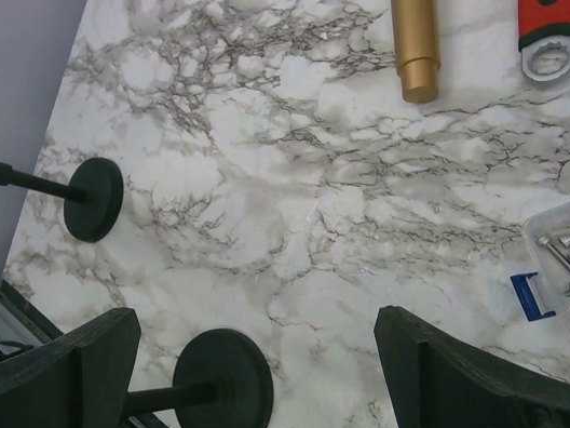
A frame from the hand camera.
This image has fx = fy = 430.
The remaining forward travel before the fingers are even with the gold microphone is 0.233 m.
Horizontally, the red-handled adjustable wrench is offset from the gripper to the right.
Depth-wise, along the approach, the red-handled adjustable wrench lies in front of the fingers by 0.199 m.
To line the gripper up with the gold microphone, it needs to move 0.109 m right.
